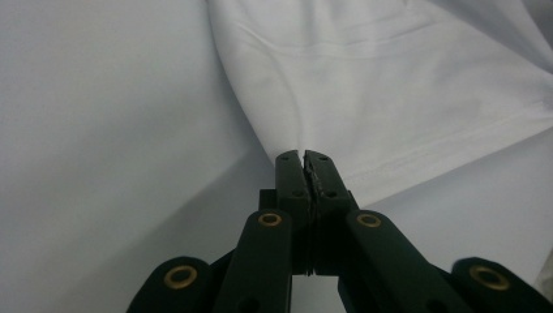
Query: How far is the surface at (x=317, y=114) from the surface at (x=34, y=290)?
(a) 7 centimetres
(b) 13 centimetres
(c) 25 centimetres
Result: (b) 13 centimetres
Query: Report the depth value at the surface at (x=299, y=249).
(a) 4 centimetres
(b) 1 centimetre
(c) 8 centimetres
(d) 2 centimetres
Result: (c) 8 centimetres
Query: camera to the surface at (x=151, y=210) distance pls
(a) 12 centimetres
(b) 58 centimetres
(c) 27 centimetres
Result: (a) 12 centimetres
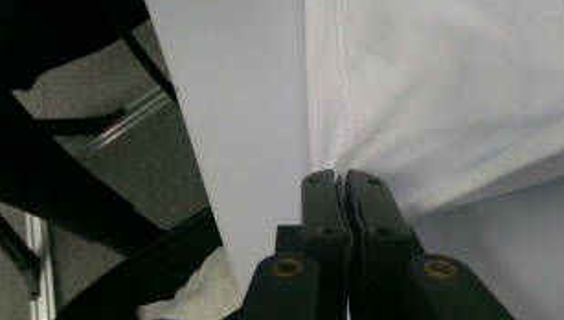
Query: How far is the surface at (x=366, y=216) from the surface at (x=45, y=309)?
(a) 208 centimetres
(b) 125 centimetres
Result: (b) 125 centimetres
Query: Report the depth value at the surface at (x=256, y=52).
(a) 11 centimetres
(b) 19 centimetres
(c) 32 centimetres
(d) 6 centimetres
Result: (b) 19 centimetres
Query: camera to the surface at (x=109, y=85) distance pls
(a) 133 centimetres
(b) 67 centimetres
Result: (a) 133 centimetres
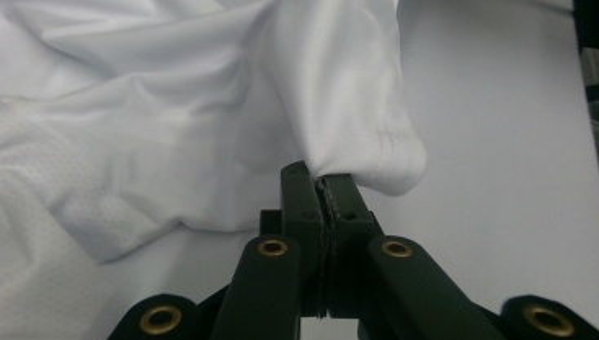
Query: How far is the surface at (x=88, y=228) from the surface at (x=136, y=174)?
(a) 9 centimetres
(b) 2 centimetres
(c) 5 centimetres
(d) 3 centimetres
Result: (d) 3 centimetres
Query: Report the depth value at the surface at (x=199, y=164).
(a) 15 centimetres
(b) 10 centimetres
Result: (a) 15 centimetres
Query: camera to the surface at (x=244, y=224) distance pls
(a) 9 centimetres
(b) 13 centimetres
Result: (b) 13 centimetres
